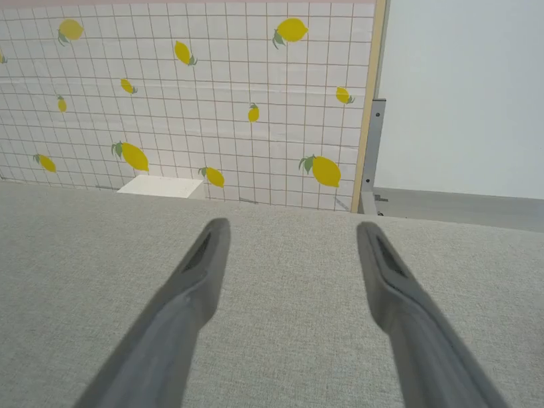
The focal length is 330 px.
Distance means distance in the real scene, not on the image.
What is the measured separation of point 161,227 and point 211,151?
59.4 centimetres

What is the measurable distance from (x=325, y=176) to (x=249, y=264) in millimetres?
627

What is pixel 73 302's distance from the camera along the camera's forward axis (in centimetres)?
29.2

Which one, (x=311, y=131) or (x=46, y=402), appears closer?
(x=46, y=402)

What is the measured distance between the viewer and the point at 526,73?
0.839 m

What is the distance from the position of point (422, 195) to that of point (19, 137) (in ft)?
4.383

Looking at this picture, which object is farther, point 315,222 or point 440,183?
point 440,183

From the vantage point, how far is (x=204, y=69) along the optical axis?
0.852m

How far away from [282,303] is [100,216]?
27.5cm

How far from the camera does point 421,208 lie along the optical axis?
1095 mm

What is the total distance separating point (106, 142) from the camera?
102.6 cm

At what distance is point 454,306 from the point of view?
0.282 metres

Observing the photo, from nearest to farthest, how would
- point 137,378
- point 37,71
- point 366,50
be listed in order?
1. point 137,378
2. point 366,50
3. point 37,71

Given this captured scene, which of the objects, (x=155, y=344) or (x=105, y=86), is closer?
(x=155, y=344)

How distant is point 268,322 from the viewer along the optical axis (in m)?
0.270

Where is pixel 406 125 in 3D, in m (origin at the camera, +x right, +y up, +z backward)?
(0.404, 0.234, -0.971)

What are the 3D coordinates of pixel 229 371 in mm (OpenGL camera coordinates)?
(-29, -118, -233)

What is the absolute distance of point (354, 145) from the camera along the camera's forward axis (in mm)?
859

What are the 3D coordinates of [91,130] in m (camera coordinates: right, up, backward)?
(-0.549, 0.223, -1.014)

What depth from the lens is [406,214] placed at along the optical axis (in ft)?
3.641

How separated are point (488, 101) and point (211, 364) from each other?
100.3 centimetres

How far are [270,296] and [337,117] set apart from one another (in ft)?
2.107

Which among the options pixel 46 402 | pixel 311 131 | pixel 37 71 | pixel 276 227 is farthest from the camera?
pixel 37 71
